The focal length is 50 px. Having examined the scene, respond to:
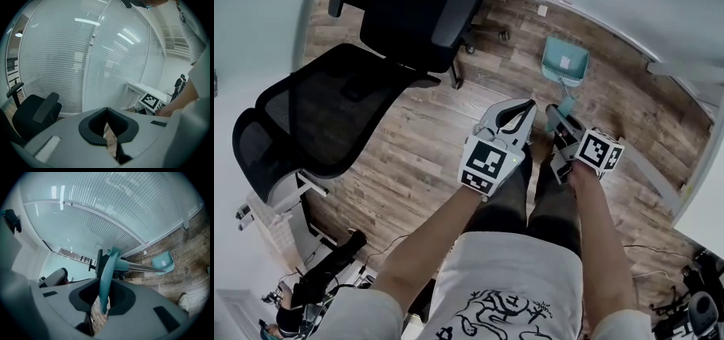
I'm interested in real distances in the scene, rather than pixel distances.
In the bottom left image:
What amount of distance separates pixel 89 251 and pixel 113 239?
1.877 ft

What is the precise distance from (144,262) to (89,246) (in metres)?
0.91

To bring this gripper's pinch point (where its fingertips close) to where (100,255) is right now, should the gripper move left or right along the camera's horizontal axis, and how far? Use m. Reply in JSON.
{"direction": "left", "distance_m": 0.036}

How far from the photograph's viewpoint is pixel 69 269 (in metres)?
1.70

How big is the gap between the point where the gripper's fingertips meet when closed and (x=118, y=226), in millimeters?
523

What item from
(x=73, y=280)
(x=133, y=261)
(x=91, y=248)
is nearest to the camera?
(x=133, y=261)

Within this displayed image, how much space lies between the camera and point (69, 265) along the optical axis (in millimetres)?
1748

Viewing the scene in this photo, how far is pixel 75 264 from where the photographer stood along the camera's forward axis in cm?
188.1

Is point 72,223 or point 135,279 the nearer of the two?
point 72,223

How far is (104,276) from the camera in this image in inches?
3.54

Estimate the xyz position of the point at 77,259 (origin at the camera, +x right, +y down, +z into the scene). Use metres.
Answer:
(-1.255, 0.214, 2.019)

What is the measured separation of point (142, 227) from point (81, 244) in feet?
3.03

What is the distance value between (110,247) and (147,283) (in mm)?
733

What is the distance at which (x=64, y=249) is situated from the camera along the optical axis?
106.7cm

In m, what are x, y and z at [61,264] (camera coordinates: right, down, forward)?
(-1.778, 0.427, 1.629)

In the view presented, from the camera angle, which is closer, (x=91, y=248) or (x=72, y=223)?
(x=72, y=223)

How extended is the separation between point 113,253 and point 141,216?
1.642 ft

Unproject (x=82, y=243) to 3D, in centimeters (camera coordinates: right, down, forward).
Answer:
(-40.0, -18.9, 80.4)

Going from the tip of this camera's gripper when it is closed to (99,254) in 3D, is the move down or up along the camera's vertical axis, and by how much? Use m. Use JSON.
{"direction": "up", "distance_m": 0.048}

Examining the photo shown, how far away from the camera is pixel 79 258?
2.09 meters

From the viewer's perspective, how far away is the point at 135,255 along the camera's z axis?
2.531 feet

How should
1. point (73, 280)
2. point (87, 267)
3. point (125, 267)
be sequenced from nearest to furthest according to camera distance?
point (125, 267) < point (73, 280) < point (87, 267)

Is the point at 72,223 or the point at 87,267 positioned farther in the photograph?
the point at 87,267

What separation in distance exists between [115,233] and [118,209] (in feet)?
0.88

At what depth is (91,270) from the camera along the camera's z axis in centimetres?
204.8

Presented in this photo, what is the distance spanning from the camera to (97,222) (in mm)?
471

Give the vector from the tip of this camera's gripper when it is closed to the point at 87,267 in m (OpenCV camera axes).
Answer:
(-0.753, 0.527, 1.940)
